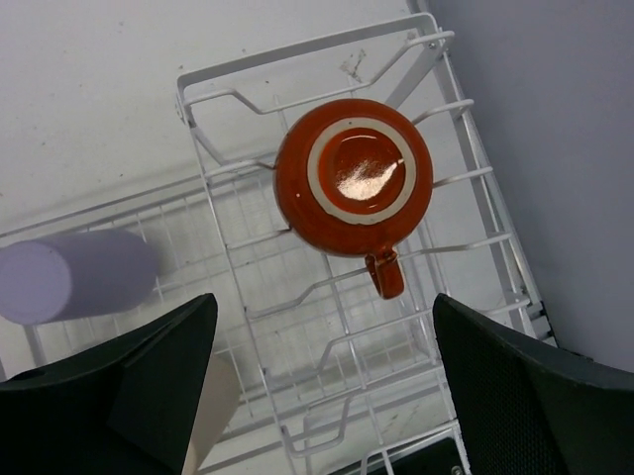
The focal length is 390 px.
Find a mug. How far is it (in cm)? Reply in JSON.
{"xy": [353, 180], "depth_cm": 18.3}
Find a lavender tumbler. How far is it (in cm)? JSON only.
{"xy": [57, 277], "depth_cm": 27.1}
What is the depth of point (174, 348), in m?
0.105
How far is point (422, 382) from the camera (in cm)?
47.1
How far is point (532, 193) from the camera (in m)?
0.467
